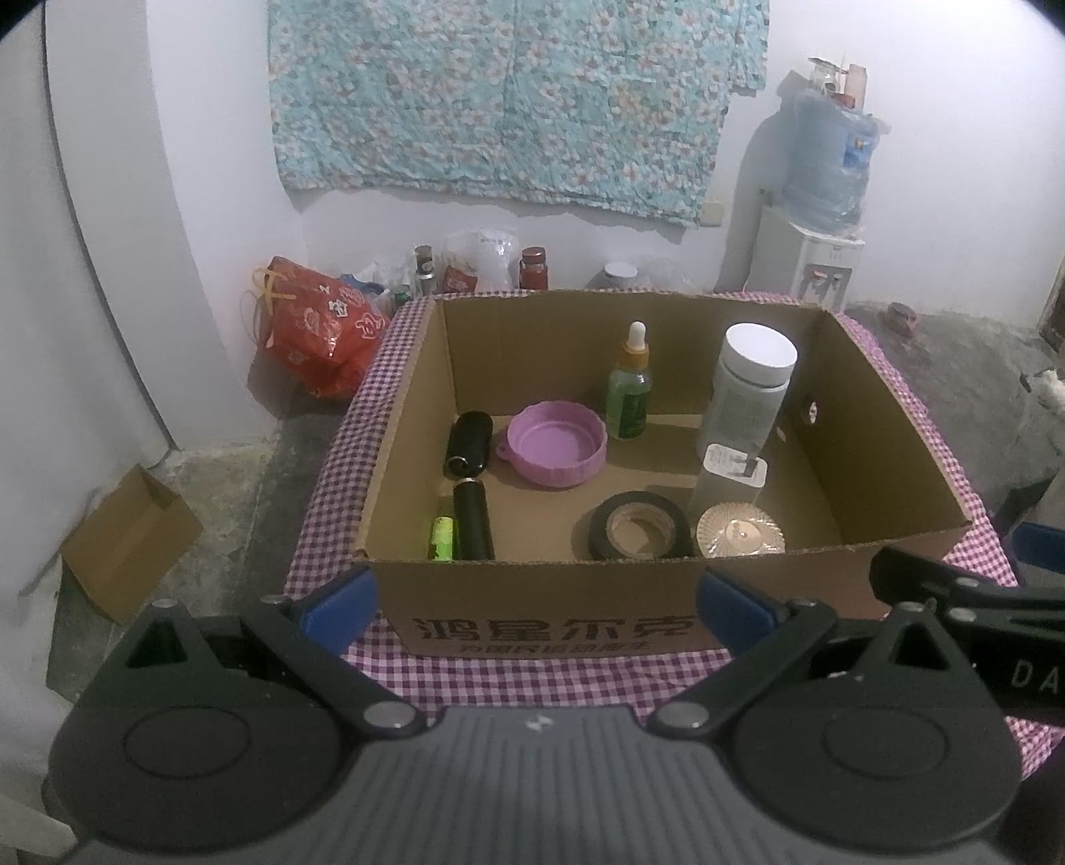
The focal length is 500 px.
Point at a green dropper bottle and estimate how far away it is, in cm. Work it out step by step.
Location: (630, 393)
Edges: (609, 377), (651, 383)
Size in pixels = sqrt((651 - 609)^2 + (383 - 377)^2) = 42 px
Physical size ≈ 3.6 cm
Depth = focal length * physical size / size in pixels = 500 * 3.6 / 42 = 42.9 cm
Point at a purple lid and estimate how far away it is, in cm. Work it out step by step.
Location: (556, 443)
Edges: (514, 416), (600, 472)
Size in pixels = sqrt((600 - 514)^2 + (472 - 416)^2) = 103 px
Physical size ≈ 8.4 cm
Depth = focal length * physical size / size in pixels = 500 * 8.4 / 103 = 40.8 cm
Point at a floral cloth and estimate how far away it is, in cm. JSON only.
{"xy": [513, 100], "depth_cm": 108.6}
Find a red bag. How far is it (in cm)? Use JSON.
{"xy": [320, 327], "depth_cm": 94.7}
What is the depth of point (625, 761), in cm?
5.1
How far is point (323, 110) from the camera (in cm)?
102.0
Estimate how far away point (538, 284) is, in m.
1.410
